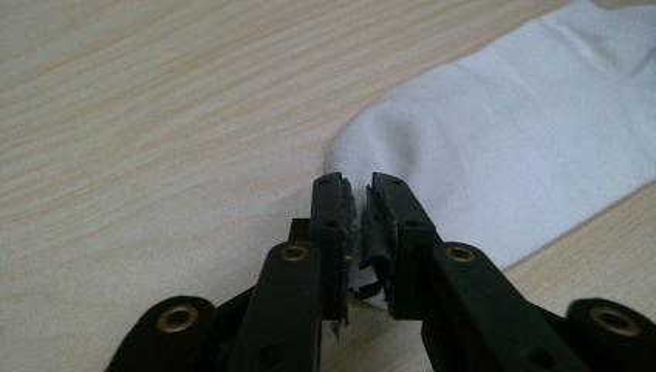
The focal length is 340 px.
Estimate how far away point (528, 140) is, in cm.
13.1
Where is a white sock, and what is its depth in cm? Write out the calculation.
Location: (512, 134)
Endpoints: (473, 54), (562, 233)
Size in the image = sqrt((562 - 473)^2 + (233 - 54)^2) = 200 px
Real size: about 8.3 cm
Depth = focal length * real size / size in the image = 340 * 8.3 / 200 = 14.1 cm
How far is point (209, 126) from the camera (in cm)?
12.7
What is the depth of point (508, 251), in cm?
11.3
